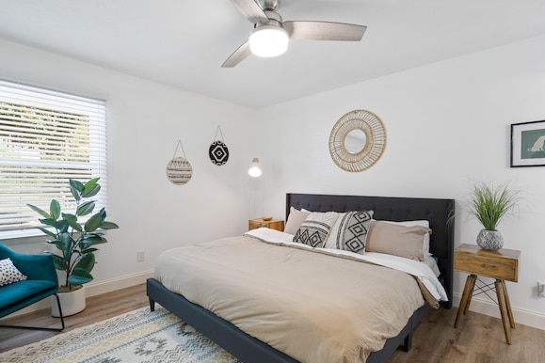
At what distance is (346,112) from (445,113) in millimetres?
1154

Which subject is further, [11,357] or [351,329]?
[11,357]

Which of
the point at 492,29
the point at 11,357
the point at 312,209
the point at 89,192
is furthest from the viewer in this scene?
the point at 312,209

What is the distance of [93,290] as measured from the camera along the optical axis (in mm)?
3026

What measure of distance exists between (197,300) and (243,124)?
327 cm

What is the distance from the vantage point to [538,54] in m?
2.42

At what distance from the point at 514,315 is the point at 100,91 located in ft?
15.8

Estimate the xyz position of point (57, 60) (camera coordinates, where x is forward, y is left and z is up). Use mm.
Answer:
(2827, 2232, 1256)

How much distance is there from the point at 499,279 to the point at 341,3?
250cm

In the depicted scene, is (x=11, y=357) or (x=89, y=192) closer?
(x=11, y=357)

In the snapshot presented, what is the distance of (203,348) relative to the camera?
205 centimetres

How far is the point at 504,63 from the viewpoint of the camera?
2.57 m

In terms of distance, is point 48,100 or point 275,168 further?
point 275,168

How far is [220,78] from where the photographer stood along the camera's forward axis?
342 centimetres

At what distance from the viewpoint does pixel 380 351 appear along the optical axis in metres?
1.59

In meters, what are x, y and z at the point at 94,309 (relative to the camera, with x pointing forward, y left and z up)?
(2.69, 1.79, -1.29)

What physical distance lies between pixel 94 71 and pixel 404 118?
358cm

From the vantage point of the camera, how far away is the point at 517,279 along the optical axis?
2.09 meters

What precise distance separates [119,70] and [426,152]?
144 inches

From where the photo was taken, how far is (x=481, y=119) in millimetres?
2685

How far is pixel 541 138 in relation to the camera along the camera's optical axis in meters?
2.39

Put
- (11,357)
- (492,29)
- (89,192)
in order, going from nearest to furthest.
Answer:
(11,357) < (492,29) < (89,192)

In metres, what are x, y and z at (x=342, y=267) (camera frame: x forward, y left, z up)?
(2.21, -0.57, -0.71)
